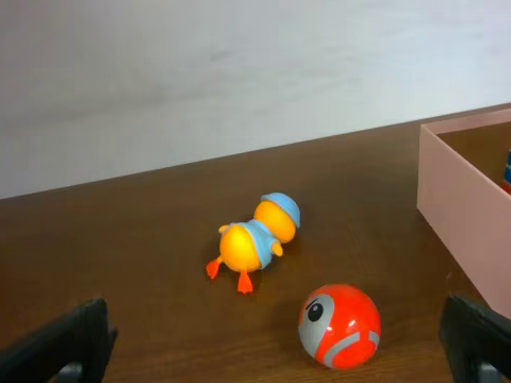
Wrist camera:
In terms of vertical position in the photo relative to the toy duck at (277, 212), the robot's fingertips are further down.
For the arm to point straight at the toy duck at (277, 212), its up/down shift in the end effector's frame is 11 cm down.
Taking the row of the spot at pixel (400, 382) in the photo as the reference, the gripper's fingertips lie above it.
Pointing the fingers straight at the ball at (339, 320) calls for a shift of 4 cm right and 10 cm down.
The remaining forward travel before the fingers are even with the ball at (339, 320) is 10 cm.
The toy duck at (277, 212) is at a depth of 37 cm.
